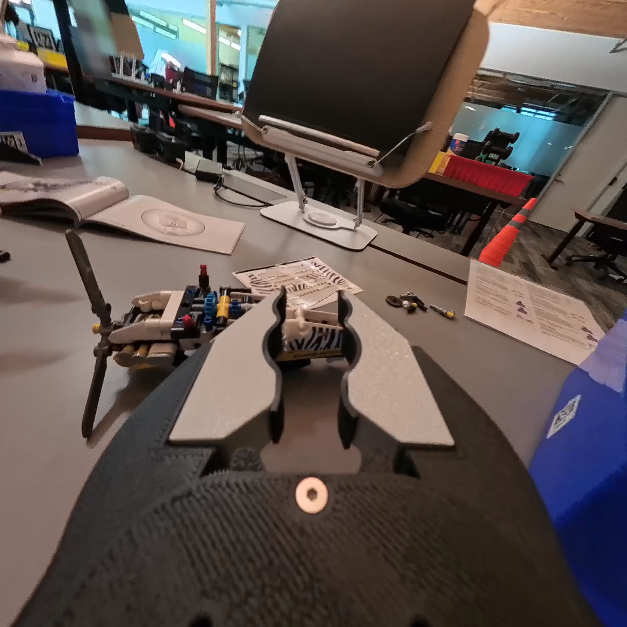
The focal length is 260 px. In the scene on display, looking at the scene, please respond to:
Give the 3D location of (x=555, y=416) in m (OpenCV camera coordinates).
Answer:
(0.221, 0.094, 0.240)

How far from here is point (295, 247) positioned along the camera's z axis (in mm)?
436

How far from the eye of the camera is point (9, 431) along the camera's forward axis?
0.15 metres

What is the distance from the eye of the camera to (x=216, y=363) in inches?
3.32

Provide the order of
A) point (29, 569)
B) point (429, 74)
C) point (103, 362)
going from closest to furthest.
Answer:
1. point (29, 569)
2. point (103, 362)
3. point (429, 74)

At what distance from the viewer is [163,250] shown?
0.34 metres

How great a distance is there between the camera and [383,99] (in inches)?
14.78

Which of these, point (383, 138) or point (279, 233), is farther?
point (279, 233)

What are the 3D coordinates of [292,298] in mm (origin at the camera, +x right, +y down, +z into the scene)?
(-25, -17, 315)

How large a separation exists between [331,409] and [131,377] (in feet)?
0.49

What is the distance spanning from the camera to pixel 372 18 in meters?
0.38

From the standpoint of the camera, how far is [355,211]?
351.8 cm

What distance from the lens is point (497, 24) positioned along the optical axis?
15.911ft

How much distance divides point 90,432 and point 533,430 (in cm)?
33.8

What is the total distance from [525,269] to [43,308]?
13.115ft

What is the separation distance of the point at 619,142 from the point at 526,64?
7.446 feet

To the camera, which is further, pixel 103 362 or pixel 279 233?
pixel 279 233

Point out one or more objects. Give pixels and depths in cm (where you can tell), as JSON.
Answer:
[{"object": "zebra sticker sheet", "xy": [305, 274], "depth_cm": 37.0}, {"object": "dark propeller", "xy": [97, 325], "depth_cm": 17.4}, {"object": "grey table", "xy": [51, 373], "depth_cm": 18.1}, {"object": "partly built lego plane", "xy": [189, 315]}, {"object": "printed sheet", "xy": [525, 312], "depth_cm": 42.7}, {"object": "tablet stand", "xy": [322, 220], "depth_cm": 53.9}]
